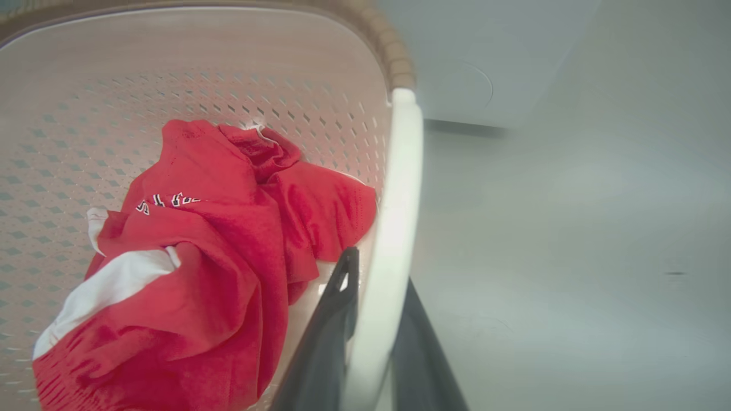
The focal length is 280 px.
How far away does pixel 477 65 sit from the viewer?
7.46 inches

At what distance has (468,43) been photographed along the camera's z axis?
0.588 feet

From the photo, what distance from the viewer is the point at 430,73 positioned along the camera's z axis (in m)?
0.203

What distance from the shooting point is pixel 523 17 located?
157 mm
